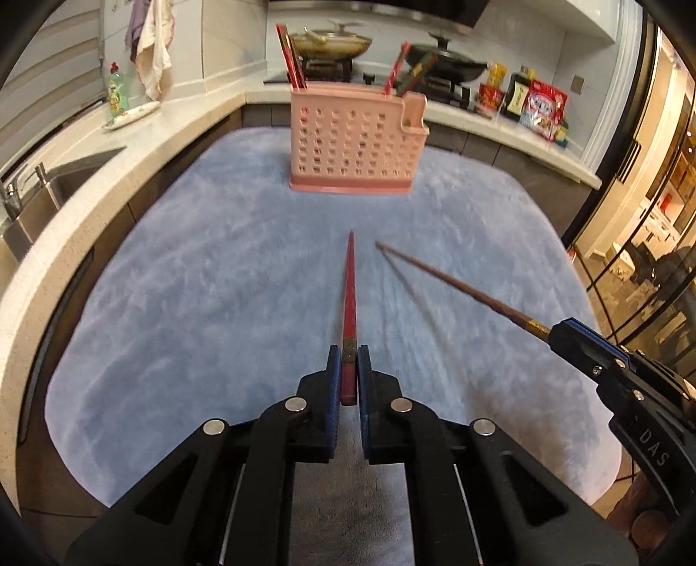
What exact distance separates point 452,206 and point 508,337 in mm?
226

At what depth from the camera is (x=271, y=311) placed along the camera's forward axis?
0.774ft

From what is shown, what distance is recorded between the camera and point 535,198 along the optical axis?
79.7 centimetres

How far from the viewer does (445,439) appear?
0.210 feet

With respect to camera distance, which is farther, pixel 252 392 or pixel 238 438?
pixel 252 392

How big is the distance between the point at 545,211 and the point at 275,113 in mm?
1041

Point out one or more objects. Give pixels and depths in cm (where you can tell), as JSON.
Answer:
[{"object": "kitchen counter", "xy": [500, 126], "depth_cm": 65.3}, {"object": "red chopstick", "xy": [349, 300]}, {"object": "sink", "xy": [65, 183]}, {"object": "pink plastic utensil holder", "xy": [352, 144], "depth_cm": 31.1}]

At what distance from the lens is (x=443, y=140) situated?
697mm

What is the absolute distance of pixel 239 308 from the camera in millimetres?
233

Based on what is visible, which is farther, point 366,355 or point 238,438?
point 366,355

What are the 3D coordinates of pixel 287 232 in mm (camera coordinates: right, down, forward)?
(-71, -57, 300)

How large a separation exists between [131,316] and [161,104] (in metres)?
0.790

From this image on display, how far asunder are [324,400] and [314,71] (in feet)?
3.428

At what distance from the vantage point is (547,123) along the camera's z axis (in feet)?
2.407

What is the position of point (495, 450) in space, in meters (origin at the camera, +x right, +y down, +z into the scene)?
(0.039, 0.045, 0.054)

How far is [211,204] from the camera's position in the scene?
0.320 metres

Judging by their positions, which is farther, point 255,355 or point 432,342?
point 432,342

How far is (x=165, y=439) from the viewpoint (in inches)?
5.85
